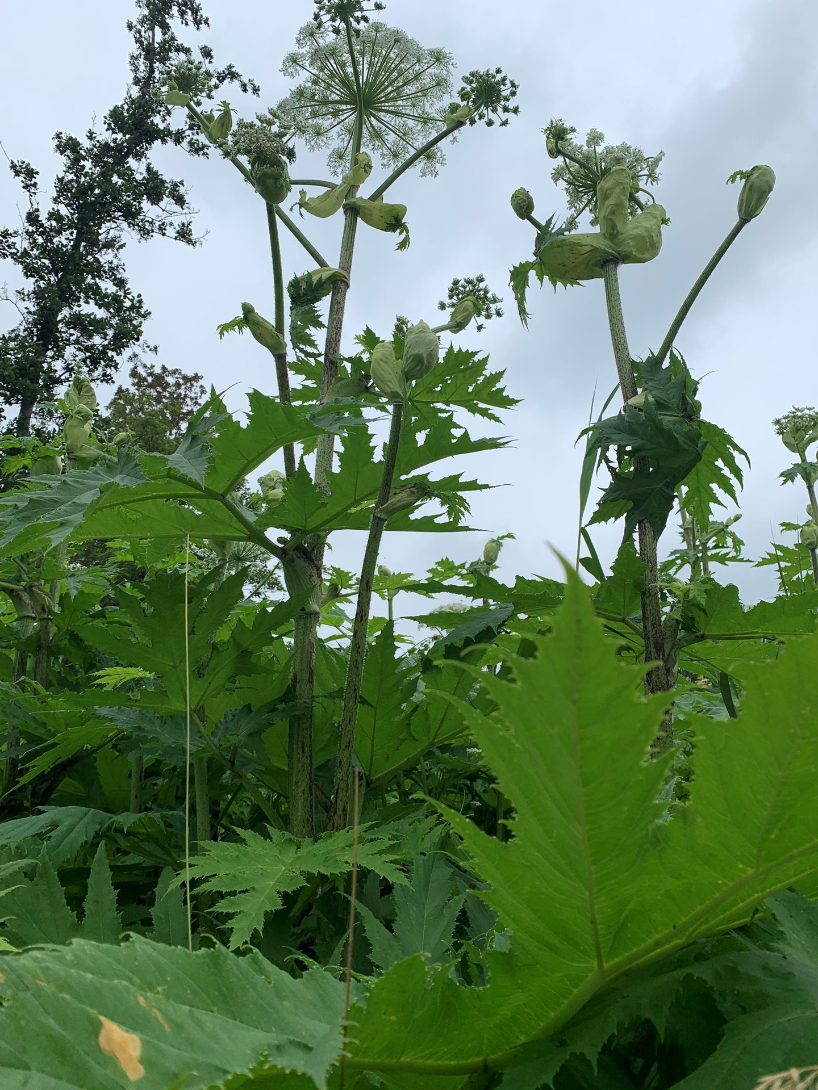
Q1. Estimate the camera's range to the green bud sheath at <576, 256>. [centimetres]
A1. 198 centimetres

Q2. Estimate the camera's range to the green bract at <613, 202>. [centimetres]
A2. 195 centimetres

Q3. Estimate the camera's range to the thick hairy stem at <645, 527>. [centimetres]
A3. 175 centimetres

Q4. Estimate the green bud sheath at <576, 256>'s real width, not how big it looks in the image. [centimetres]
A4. 9 centimetres

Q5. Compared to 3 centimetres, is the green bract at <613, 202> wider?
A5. yep

